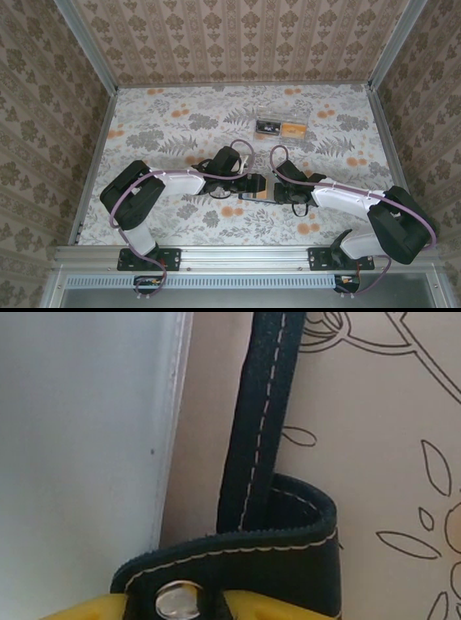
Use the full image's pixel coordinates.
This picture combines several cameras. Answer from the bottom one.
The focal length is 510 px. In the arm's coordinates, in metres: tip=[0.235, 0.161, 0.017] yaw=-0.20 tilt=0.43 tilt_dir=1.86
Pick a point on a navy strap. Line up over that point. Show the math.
Navy strap: pixel (278, 545)
Spot straight below the gripper: (176, 615)
Error right in the picture ≈ 0.018 m
Error up in the picture ≈ 0.015 m
Picture right, in the arm's axes = (cos(yaw), sin(yaw)) = (cos(-0.20), sin(-0.20)) = (0.980, -0.199)
Picture up, in the arm's axes = (-sin(yaw), cos(yaw)) = (0.199, 0.980)
Move = error right · picture right + error up · picture up = 0.018 · (0.980, -0.199) + 0.015 · (0.199, 0.980) = (0.021, 0.011) m
Goal = tip + move = (0.235, 0.161) + (0.021, 0.011) = (0.256, 0.172) m
Length of the move = √(0.021² + 0.011²) = 0.024 m
Lined up to begin with (within 0.02 m)? 0.024 ≥ 0.02, so no
